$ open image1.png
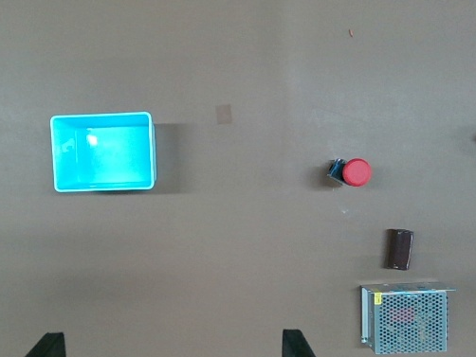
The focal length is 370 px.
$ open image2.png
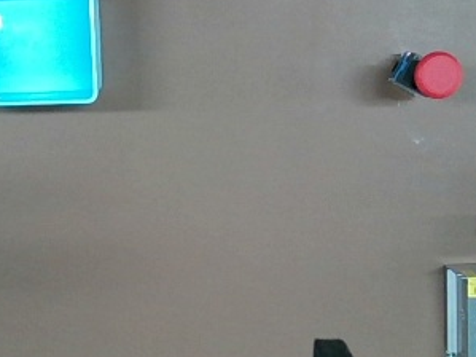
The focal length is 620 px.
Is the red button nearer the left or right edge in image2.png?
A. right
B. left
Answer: A.
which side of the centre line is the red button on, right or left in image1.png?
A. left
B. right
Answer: B.
